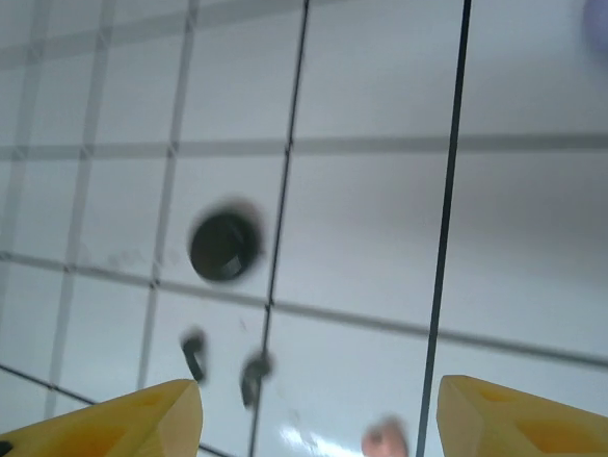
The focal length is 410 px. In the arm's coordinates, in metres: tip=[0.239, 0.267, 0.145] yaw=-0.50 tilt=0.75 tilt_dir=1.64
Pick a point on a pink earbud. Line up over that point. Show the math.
Pink earbud: pixel (385, 445)
Where the gripper would land: (433, 347)
Offset right in the image: about -0.028 m
Offset up in the image: about -0.052 m
Image right, in the arm's axes = (cos(yaw), sin(yaw)) = (cos(-0.50), sin(-0.50)) = (0.878, -0.479)
Image up, in the arm's axes = (-sin(yaw), cos(yaw)) = (0.479, 0.878)
Move = offset right * image right + offset up * image up = -0.028 * (0.878, -0.479) + (-0.052) * (0.479, 0.878) = (-0.049, -0.032) m
Goal = tip + move = (0.239, 0.267) + (-0.049, -0.032) = (0.190, 0.235) m
Length of the move = sqrt((-0.049)^2 + (-0.032)^2) = 0.059 m
Lined up before the move (within 0.02 m)? 0.059 >= 0.02, so no
